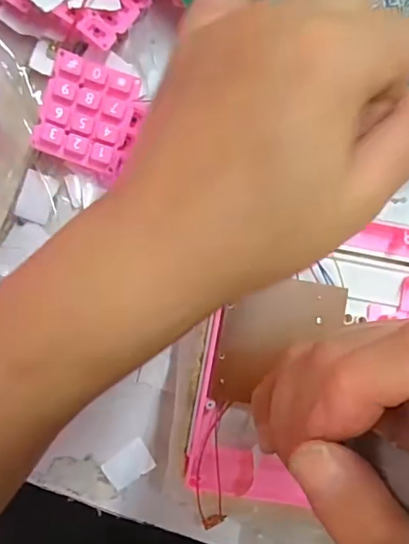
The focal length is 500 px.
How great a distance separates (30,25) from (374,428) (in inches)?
11.29

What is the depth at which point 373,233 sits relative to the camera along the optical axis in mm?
297

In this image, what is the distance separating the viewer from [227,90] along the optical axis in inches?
5.80

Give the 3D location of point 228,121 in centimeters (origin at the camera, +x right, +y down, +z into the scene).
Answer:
(0.7, -4.3, 14.4)

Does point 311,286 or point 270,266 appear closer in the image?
point 270,266

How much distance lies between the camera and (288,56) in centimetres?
14.1

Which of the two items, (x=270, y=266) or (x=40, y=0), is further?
(x=40, y=0)

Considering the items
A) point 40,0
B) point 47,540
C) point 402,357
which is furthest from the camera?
point 47,540

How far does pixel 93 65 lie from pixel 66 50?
0.055ft

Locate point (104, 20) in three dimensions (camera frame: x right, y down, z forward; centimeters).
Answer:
(-5.6, -14.3, 28.8)

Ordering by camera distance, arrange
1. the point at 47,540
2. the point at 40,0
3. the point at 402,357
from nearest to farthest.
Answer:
the point at 402,357 < the point at 40,0 < the point at 47,540

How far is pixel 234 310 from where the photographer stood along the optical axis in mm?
277

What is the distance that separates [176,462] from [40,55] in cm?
24.5

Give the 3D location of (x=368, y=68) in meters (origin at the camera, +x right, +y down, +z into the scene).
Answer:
(0.045, -0.056, 0.143)

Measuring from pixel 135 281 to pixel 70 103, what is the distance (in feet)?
0.581

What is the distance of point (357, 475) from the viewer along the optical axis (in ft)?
0.426

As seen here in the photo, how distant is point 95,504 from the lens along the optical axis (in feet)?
0.977

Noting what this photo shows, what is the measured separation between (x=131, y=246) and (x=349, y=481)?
9.1 centimetres

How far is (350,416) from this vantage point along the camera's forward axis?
0.431ft

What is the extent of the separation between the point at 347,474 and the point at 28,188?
0.796 ft

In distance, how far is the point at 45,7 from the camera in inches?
10.71

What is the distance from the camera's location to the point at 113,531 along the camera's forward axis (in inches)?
13.55

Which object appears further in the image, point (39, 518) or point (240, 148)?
point (39, 518)
